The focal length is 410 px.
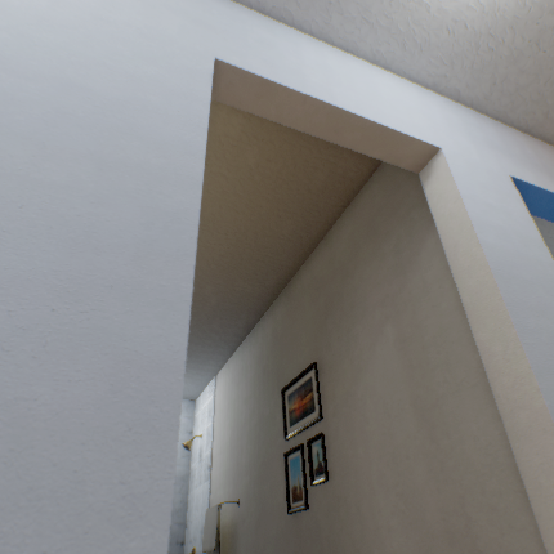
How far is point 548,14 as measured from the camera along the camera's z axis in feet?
4.88

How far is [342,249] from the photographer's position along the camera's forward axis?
216cm

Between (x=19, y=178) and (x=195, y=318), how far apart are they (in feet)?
8.01

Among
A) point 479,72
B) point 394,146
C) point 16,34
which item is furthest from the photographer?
point 479,72

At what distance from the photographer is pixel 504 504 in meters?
1.05

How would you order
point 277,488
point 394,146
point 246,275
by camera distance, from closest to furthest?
1. point 394,146
2. point 277,488
3. point 246,275

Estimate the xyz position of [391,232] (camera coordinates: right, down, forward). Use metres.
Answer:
(0.49, -0.19, 1.78)

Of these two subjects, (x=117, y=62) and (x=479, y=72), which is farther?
(x=479, y=72)

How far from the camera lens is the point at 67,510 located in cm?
46

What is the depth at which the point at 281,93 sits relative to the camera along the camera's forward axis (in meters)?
1.25

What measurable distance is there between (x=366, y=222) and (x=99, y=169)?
144 cm

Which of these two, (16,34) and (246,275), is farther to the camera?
(246,275)

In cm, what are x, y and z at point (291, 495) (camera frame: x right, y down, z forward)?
(7, 112, 207)

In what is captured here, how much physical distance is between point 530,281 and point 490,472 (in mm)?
539

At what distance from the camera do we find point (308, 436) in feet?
6.75

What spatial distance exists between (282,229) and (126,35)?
4.53 feet

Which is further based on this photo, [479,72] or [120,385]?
[479,72]

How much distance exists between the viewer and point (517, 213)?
4.57ft

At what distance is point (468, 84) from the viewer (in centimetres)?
168

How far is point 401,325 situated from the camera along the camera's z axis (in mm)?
1585

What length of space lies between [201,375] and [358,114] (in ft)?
10.4

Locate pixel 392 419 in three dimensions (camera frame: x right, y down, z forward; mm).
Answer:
(425, 529, 1514)

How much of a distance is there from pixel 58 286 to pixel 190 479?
400 centimetres
